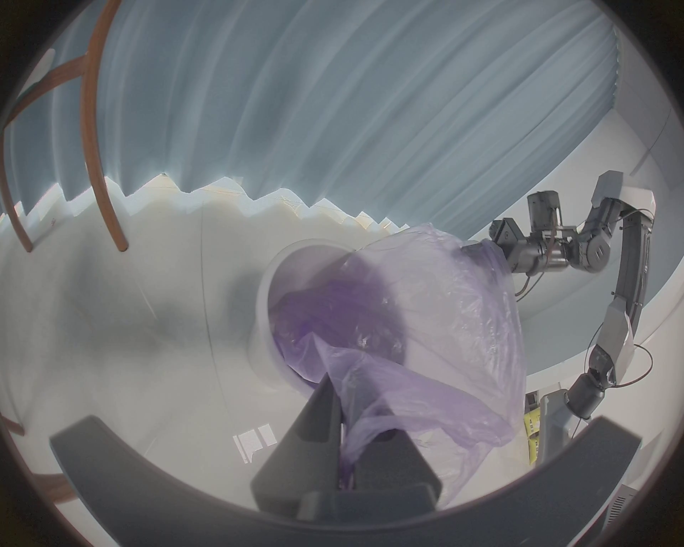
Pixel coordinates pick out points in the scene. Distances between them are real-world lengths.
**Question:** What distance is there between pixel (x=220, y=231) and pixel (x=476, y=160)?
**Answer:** 43.2 inches

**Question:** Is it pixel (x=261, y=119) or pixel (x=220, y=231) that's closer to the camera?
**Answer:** Pixel (x=261, y=119)

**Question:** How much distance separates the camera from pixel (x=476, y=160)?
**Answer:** 26.8 inches

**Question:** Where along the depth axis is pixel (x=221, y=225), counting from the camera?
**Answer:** 17.0 inches

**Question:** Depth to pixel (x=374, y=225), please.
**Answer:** 36.0 inches

